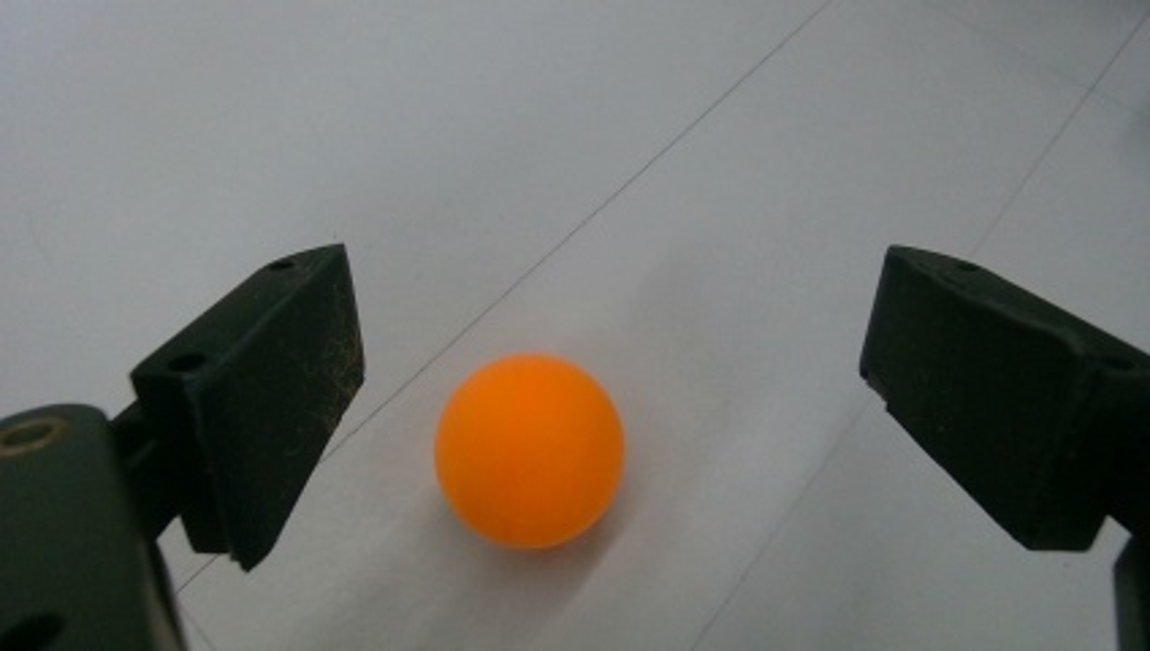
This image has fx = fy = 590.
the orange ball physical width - 4 cm
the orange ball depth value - 11 cm
